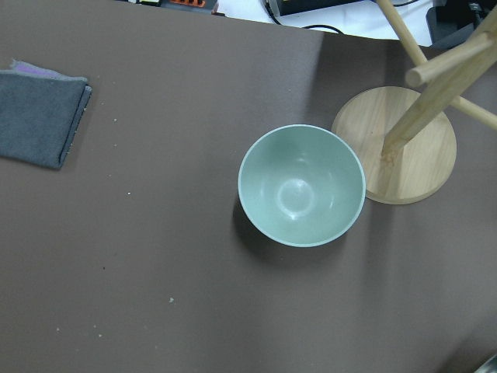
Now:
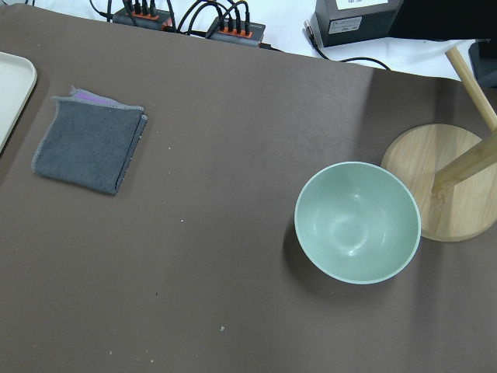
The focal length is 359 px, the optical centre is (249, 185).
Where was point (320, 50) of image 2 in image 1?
[276, 19]
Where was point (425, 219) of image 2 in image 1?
[374, 182]
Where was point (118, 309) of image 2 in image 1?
[64, 285]
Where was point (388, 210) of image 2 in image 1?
[336, 173]
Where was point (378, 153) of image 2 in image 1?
[329, 118]
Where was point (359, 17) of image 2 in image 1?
out of view
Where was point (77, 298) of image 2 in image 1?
[21, 276]
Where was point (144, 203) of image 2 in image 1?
[89, 177]
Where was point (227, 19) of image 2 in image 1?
out of view
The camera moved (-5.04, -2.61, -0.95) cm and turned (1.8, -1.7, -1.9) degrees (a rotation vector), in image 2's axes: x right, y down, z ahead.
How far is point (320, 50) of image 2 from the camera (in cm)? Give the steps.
Same point in image 1: (276, 19)
Lens distortion: small
Without the rotation = (276, 19) rotated by (-1.8, 1.7, 1.9) degrees = (292, 33)
Shift in x = 292 - 320 = -28 px
Pixels from centre = 292 - 249 = 43 px
Depth = (focal length · move right - pixels from centre · move ahead) / shift = (359 · (-5.04) - 43 · (-0.95)) / (-28) = (-1809.36 - (-40.85)) / (-28) = -1768.51 / (-28) = 63.2 cm
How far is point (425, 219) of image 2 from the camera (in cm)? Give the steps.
Same point in image 1: (374, 182)
Lens distortion: small
Without the rotation = (374, 182) rotated by (-1.8, 1.7, 1.9) degrees = (386, 198)
Shift in x = 386 - 425 = -39 px
Pixels from centre = 386 - 249 = 137 px
Depth = (focal length · move right - pixels from centre · move ahead) / shift = (359 · (-5.04) - 137 · (-0.95)) / (-39) = (-1809.36 - (-130.15)) / (-39) = -1679.21 / (-39) = 43.1 cm
